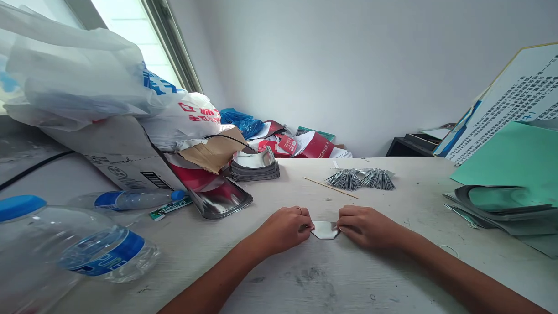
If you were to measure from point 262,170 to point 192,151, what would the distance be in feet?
0.65

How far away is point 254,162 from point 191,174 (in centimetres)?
16.9

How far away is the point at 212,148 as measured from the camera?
46.0 centimetres

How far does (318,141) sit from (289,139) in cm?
20.7

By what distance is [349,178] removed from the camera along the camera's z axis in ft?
1.40

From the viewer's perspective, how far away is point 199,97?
50.3 centimetres

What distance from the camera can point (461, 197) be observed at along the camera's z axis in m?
0.32

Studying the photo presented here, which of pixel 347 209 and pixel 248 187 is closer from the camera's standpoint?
pixel 347 209

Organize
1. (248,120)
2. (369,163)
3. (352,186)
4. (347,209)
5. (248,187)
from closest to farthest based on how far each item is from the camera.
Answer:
(347,209)
(352,186)
(248,187)
(369,163)
(248,120)

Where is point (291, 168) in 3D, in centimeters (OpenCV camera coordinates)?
(5.1, 5.7, 55.8)

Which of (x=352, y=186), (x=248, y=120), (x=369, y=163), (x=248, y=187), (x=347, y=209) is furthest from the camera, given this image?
(x=248, y=120)

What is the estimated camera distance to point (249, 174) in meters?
0.48

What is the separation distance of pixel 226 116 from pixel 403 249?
1.06 meters

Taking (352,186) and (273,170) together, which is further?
(273,170)

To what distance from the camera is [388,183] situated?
1.316 ft

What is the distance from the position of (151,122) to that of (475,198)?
82.0cm

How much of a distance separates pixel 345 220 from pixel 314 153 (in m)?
0.74

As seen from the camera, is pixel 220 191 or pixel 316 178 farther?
pixel 316 178

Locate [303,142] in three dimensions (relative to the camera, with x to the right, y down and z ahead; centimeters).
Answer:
(18.4, -14.3, 105.3)

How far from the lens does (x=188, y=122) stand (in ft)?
1.35

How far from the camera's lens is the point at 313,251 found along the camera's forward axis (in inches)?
10.45

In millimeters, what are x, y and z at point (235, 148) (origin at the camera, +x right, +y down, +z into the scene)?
(-156, -44, 566)

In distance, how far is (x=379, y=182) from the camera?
0.41 meters
